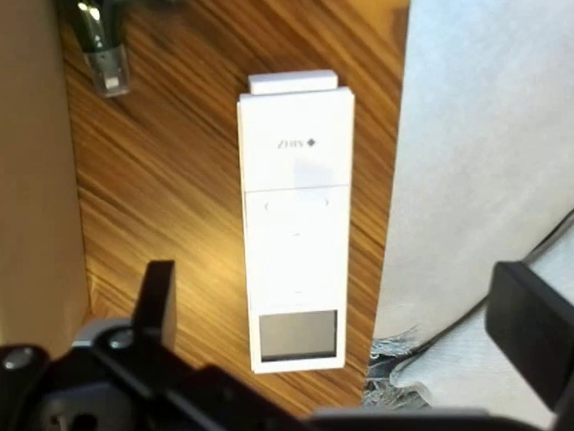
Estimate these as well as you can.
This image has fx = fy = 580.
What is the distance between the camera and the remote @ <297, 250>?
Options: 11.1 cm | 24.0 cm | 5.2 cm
24.0 cm
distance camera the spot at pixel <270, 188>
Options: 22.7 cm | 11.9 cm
22.7 cm
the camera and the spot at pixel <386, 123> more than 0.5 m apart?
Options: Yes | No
No
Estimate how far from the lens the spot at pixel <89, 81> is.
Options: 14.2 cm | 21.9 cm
21.9 cm
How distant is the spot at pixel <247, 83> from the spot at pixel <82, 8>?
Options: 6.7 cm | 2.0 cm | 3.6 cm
6.7 cm
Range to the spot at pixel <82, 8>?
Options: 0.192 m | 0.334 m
0.192 m
